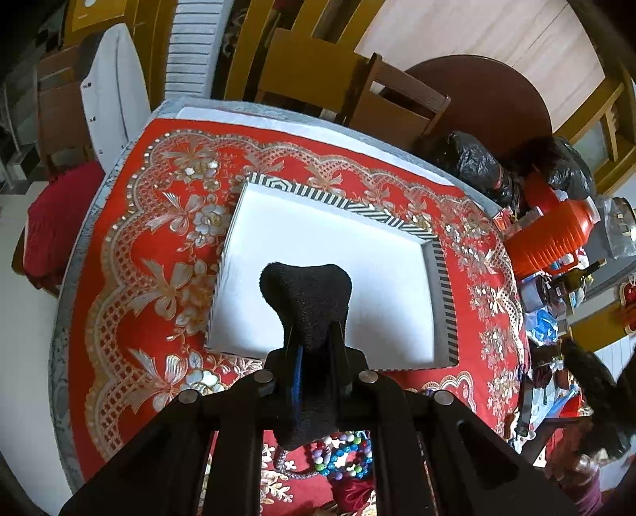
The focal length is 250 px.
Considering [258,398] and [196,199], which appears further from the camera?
[196,199]

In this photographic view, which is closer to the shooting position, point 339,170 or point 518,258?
point 339,170

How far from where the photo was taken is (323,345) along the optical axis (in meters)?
0.11

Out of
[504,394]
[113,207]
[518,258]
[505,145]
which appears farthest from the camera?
[505,145]

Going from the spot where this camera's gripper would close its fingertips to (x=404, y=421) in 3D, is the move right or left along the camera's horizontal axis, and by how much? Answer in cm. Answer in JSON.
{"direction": "right", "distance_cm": 2.5}

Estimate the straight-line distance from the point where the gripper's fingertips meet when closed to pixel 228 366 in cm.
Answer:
14.9

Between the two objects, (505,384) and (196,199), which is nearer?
(196,199)

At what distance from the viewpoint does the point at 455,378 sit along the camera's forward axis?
0.33m

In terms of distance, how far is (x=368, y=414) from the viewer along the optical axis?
0.07 m

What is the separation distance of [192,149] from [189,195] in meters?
0.10

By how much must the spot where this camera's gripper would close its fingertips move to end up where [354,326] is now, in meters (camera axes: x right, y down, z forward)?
(0.045, 0.041, 0.169)

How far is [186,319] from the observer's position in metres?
0.23

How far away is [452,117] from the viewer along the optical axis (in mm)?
822

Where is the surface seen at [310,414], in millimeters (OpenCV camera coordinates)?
(-4, 75, 107)

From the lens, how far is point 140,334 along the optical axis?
19.9cm

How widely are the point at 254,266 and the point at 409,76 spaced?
0.89 m

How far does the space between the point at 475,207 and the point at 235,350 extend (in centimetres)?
65.9

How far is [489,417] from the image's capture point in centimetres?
31.9

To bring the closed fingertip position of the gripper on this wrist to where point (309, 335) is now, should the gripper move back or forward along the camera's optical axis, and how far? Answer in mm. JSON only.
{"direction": "back", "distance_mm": 21}

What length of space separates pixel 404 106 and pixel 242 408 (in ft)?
3.69

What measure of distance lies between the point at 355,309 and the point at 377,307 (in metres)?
0.04

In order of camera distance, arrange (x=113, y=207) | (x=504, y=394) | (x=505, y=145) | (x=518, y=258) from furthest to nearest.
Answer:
(x=505, y=145)
(x=518, y=258)
(x=504, y=394)
(x=113, y=207)

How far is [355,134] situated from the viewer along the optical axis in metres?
0.53

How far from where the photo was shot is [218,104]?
0.40m

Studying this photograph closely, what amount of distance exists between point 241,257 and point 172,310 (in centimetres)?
10.3

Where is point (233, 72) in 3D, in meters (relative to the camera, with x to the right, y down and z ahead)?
(-0.334, -0.764, 0.689)

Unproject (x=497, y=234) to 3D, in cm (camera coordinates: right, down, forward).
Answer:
(47.3, -8.4, 51.8)
